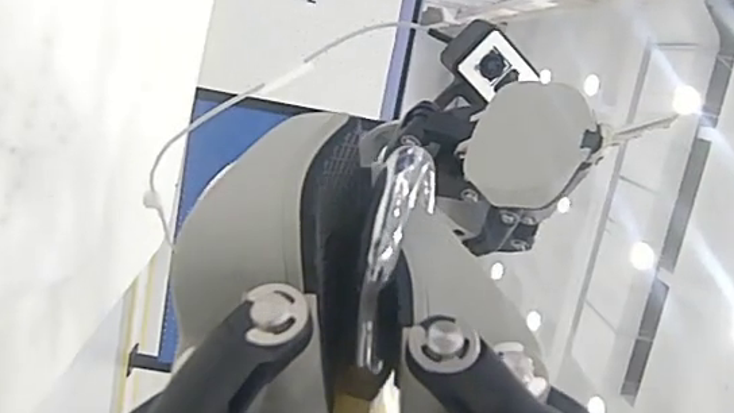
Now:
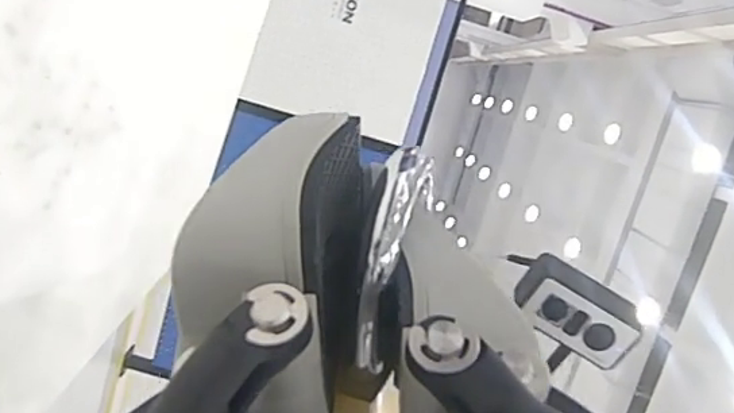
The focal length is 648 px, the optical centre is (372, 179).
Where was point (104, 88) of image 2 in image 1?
[46, 106]
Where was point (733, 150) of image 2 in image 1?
[711, 89]
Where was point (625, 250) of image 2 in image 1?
[615, 198]
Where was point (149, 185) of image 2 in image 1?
[110, 188]
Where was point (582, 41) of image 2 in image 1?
out of view
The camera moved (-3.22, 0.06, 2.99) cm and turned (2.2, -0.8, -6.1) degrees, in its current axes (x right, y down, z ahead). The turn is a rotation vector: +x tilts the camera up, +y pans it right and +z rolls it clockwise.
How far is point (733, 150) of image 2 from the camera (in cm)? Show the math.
Same point in image 1: (711, 89)
Lens distortion: small
Without the rotation = (711, 89) rotated by (-2.2, 0.8, 6.1) degrees = (728, 151)
Parallax in x = 728 − 733 = -5 px, too small to triangulate
Depth by eye ≈ 528.3 cm
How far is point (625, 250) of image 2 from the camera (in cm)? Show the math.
Same point in image 1: (615, 198)
Lens distortion: small
Without the rotation = (615, 198) rotated by (-2.2, 0.8, 6.1) degrees = (621, 249)
Parallax in x = 621 − 625 = -4 px, too small to triangulate
Depth by eye ≈ 608.6 cm
